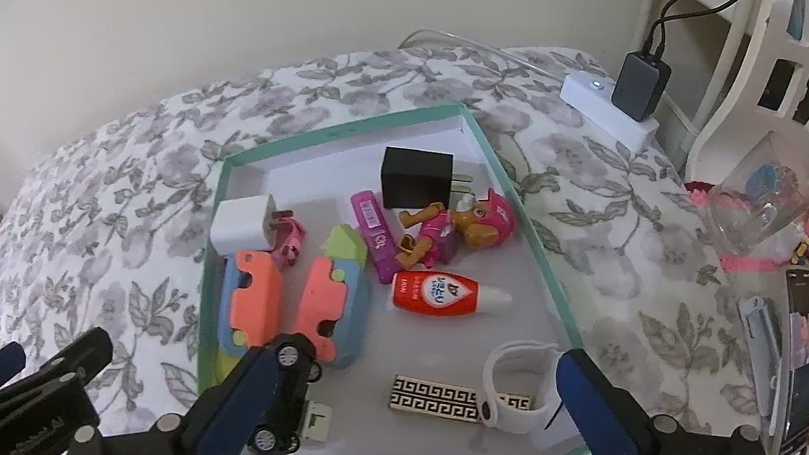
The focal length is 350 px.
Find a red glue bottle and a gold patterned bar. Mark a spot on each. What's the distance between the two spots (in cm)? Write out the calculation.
Red glue bottle: pixel (427, 293), depth ≈ 20.9 cm
Gold patterned bar: pixel (412, 394), depth ≈ 18.1 cm
Difference in the image plane ≈ 5.5 cm
Depth difference = 20.9 − 18.1 = 2.8 cm
Distance = √(difference in the image plane² + depth difference²) = √(5.5² + 2.8²) = 6.2 cm
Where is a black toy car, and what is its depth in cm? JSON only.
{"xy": [273, 440], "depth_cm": 13.3}
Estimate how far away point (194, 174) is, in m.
0.321
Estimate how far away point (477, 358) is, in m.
0.205
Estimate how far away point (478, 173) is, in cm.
28.8
